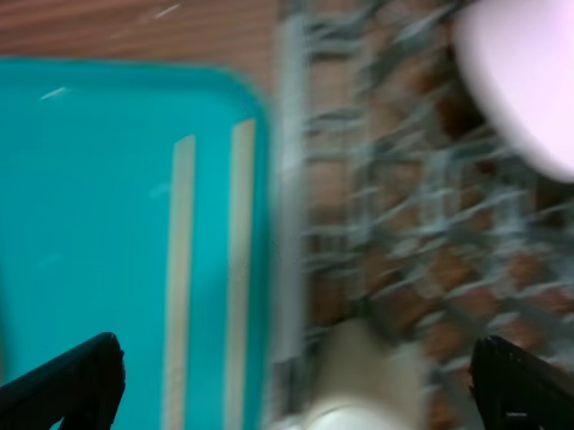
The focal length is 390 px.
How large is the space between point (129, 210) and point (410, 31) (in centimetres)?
23.3

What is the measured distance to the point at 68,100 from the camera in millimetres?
275

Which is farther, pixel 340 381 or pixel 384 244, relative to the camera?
pixel 384 244

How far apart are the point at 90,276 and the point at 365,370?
0.202m

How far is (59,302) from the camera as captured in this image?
11.15 inches

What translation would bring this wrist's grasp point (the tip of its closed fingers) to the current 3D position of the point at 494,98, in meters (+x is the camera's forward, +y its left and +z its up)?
(0.084, -0.096, 0.090)

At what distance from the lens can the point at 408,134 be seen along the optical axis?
0.268m

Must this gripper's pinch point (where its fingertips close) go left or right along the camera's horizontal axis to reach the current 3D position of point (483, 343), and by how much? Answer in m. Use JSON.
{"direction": "right", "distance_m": 0.044}

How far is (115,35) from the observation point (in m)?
0.275

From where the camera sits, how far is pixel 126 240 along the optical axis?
0.280 meters

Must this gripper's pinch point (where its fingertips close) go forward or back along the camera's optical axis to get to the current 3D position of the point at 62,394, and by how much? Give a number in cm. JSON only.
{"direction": "back", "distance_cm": 2.3}

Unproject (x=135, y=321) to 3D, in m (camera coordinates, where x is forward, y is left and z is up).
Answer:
(0.283, 0.109, -0.077)

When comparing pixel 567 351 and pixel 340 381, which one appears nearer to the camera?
pixel 340 381

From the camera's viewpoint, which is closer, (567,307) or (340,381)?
(340,381)

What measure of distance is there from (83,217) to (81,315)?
71mm

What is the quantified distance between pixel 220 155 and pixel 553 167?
0.199 metres

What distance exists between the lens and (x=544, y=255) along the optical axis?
10.65 inches

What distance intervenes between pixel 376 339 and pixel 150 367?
0.539 feet

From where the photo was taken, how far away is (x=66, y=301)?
283 millimetres

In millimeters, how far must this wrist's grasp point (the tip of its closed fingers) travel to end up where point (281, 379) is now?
114

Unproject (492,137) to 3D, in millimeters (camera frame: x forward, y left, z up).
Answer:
(266, -144, 54)

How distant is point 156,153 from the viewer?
10.87 inches

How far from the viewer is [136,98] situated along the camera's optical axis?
27.1cm

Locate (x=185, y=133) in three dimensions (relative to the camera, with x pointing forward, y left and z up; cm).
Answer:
(27.5, 7.1, 5.8)

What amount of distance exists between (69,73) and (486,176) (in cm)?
30.1
